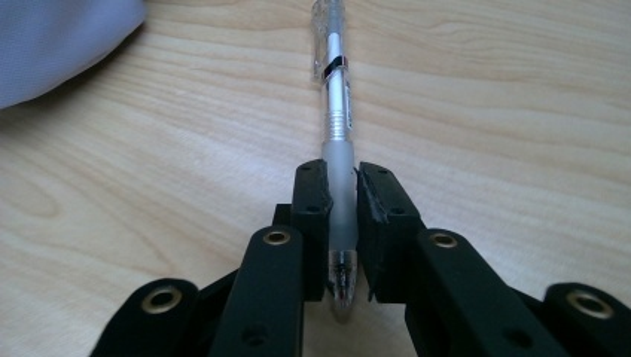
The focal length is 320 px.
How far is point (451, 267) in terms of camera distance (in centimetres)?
6.1

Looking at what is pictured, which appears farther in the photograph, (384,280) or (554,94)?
(554,94)

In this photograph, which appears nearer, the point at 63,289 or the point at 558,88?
the point at 63,289

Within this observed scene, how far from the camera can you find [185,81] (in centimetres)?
13.8

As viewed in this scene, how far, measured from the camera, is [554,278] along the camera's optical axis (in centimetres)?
10.4

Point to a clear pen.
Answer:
(337, 112)

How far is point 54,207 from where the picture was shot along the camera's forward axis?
0.362ft

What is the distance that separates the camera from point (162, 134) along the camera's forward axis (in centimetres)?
12.5

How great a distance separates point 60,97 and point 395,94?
14.0 centimetres

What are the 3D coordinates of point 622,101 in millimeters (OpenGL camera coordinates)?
(133, 33, -139)

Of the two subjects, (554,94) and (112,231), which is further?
(554,94)

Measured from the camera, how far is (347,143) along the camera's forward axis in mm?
101

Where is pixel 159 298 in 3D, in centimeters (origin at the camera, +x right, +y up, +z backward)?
(-2.8, -2.2, -5.8)

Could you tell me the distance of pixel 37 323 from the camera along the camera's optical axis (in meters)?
0.094

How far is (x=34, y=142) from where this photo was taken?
0.122m

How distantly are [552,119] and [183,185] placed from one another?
0.150 meters

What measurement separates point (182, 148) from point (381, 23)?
0.112m

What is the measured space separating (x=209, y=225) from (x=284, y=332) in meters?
0.069
